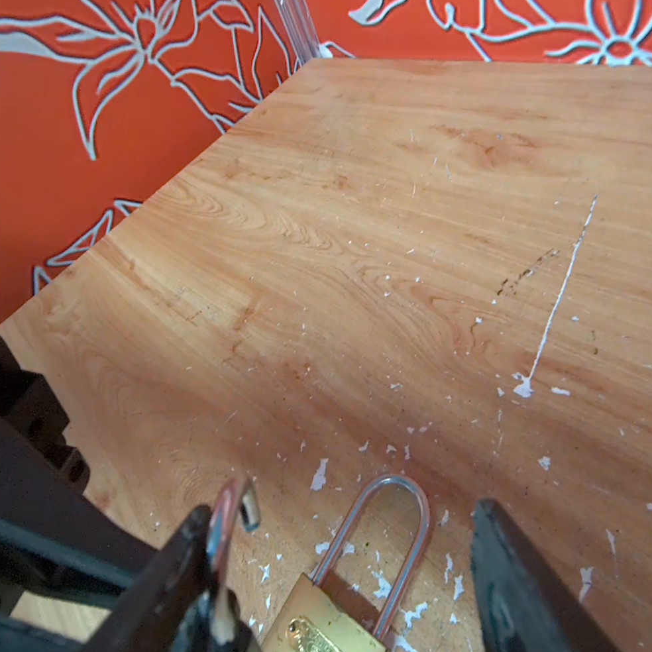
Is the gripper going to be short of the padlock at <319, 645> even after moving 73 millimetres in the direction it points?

No

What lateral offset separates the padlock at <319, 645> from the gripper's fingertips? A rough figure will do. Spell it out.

Eleven millimetres to the left

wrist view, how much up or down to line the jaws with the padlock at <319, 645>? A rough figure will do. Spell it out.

One hundred sixty-four millimetres down

